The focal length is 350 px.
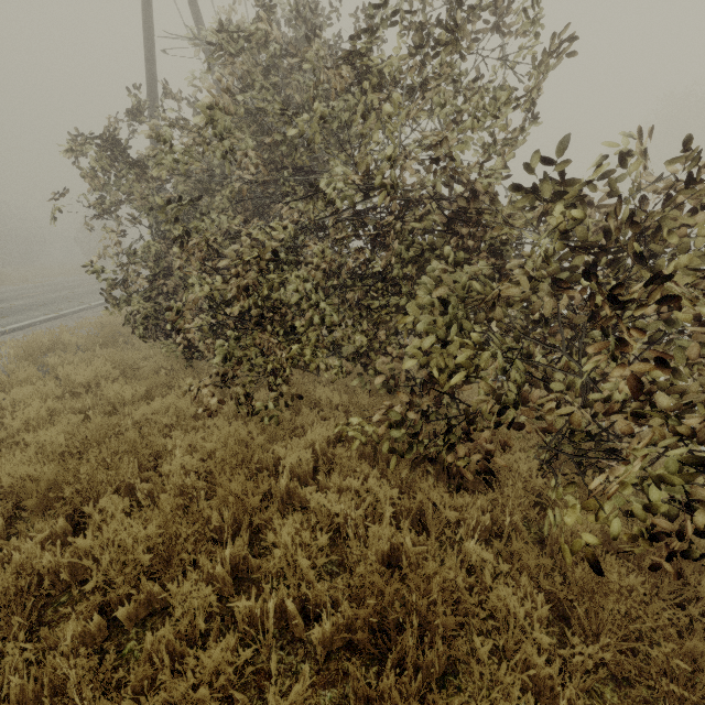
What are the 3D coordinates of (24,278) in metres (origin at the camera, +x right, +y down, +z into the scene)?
(-21.88, -4.96, 23.53)

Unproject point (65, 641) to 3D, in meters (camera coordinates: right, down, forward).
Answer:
(-1.94, 1.95, 2.38)

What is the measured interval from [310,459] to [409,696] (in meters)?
2.44

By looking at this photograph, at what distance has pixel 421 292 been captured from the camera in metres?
3.60

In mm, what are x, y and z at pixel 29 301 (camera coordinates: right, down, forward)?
(-13285, -2105, 14484)

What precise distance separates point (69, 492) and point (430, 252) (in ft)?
14.5

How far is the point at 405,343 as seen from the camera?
507 cm

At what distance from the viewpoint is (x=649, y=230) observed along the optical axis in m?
3.02

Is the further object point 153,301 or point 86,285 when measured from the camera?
point 86,285

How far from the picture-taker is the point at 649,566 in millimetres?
2727

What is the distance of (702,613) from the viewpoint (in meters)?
2.74

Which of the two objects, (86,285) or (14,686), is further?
(86,285)

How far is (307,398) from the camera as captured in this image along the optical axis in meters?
5.77

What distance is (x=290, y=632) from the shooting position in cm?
265

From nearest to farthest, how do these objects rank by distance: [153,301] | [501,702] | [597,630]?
[501,702], [597,630], [153,301]

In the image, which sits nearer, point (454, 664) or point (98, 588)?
point (454, 664)

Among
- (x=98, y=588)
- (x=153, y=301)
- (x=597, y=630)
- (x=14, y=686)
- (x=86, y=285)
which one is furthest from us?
(x=86, y=285)

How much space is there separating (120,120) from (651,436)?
8.26 metres

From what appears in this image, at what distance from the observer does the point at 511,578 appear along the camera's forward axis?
2.92m

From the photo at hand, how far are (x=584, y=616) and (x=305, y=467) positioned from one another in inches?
113

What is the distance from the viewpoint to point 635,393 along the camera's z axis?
1.88 metres

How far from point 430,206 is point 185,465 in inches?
158

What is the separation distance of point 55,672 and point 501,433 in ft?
14.4
